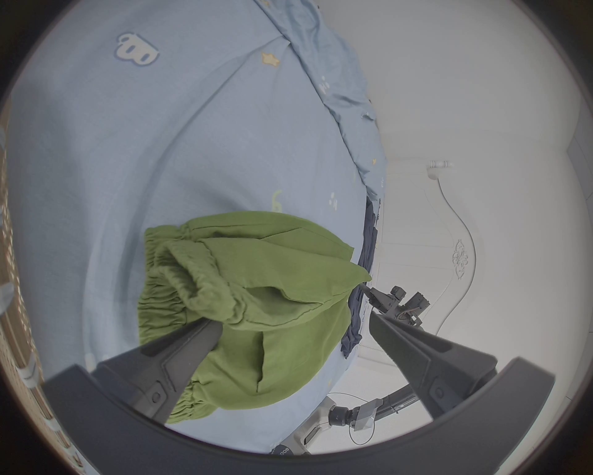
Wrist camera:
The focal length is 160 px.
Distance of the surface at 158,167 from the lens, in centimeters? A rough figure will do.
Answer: 9
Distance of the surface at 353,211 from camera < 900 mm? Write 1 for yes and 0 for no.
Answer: 1
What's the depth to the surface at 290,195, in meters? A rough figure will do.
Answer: 0.23
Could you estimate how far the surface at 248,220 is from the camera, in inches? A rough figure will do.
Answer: 6
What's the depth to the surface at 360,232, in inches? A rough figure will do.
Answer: 24
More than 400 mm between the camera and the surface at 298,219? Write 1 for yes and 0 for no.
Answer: 0
